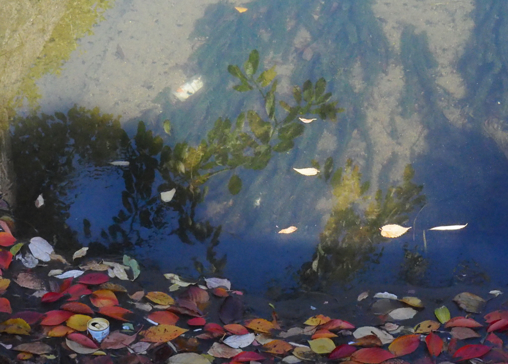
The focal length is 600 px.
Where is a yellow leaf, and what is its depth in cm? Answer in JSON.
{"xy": [448, 228], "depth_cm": 169.3}
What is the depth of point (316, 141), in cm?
177.8
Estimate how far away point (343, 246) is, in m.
1.684
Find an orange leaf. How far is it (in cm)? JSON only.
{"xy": [161, 334], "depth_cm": 143.5}
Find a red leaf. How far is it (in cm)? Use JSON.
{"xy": [337, 325], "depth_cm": 150.7}
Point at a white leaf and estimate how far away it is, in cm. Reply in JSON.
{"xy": [374, 332], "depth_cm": 148.7}
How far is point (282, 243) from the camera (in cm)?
168.9
